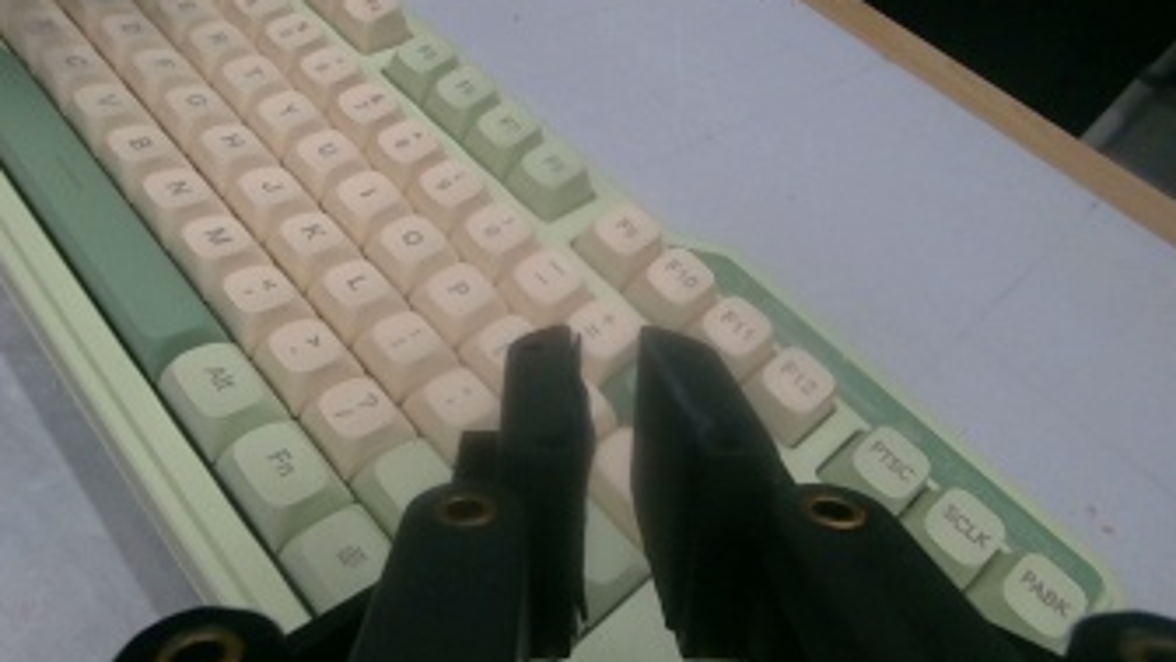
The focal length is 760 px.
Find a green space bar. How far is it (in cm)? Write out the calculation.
Pixel: (152, 306)
Opposite edges: (46, 226), (109, 182)
Size in pixels = sqrt((109 - 46)**2 + (226 - 182)**2) = 77 px
Real size ~ 1.7 cm
Distance from the camera = focal length * real size / size in pixels = 760 * 1.7 / 77 = 16.8 cm
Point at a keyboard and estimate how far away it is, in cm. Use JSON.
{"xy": [281, 211], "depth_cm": 18.4}
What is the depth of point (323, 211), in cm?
19.4
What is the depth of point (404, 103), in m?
0.221
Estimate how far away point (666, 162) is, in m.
0.284
